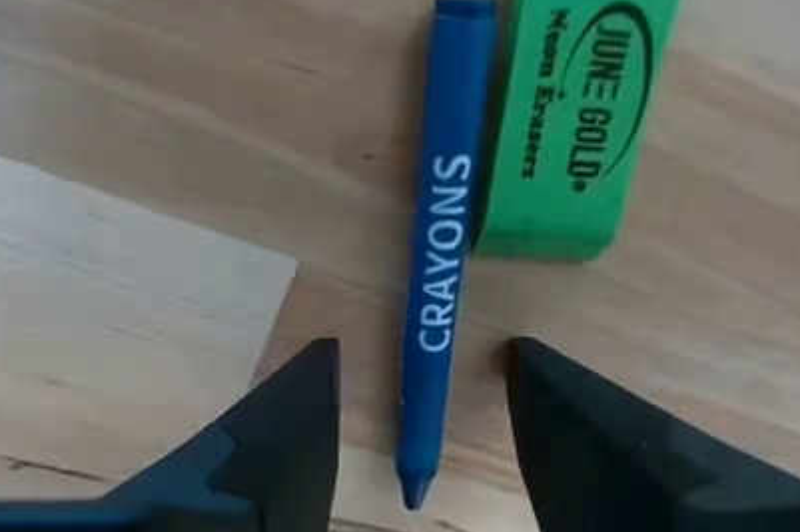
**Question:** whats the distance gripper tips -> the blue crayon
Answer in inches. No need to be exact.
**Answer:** 1 inch.

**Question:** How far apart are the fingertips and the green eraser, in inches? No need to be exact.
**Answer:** 2 inches.

